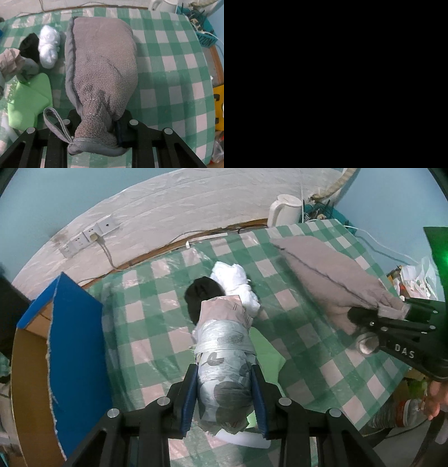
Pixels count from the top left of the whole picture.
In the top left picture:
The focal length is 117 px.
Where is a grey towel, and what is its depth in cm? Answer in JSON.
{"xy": [102, 62], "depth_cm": 10.9}
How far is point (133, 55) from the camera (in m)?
0.122
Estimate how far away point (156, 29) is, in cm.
24.5
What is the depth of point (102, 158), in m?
0.151
